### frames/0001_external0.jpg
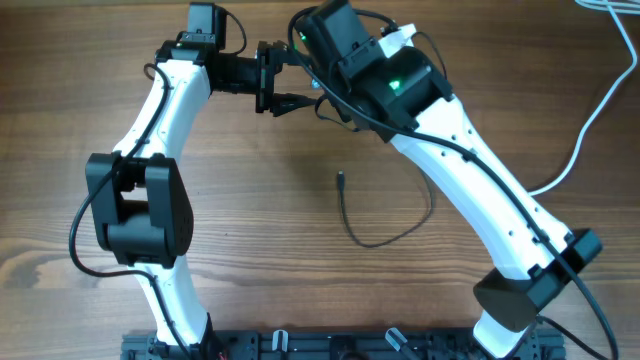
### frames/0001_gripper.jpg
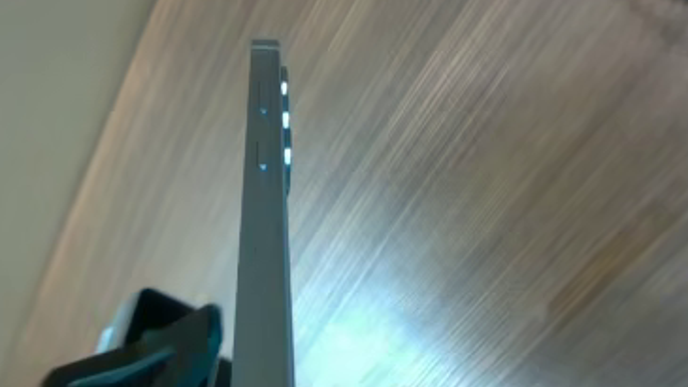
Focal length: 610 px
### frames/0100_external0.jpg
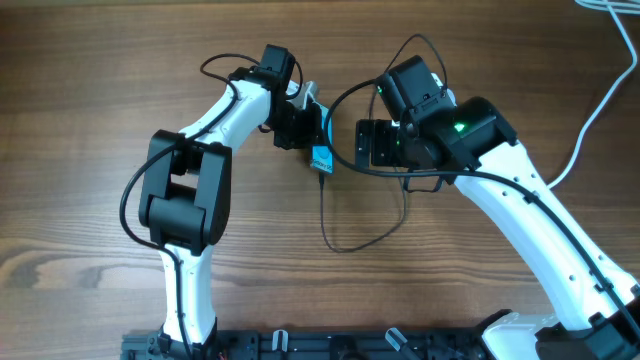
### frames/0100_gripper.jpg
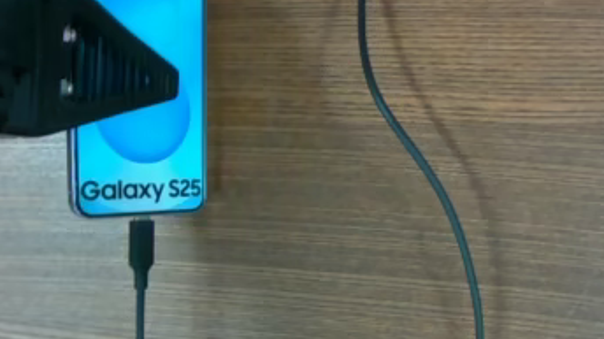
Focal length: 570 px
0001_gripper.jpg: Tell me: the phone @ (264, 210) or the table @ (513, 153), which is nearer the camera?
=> The phone.
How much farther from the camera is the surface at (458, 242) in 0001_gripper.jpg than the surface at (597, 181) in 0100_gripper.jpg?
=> 10.6 centimeters.
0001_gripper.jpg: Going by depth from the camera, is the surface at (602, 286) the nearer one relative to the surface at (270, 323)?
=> No.
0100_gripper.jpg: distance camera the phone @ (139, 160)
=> ~27.2 centimeters.
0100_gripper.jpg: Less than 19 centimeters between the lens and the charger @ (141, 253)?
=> No.
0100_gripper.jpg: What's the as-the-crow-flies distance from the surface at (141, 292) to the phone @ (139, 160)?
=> ~7.8 centimeters.
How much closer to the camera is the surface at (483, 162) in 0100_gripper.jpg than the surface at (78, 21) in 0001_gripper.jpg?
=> 17.7 centimeters.
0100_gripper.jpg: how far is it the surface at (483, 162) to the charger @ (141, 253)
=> ~18.1 centimeters.
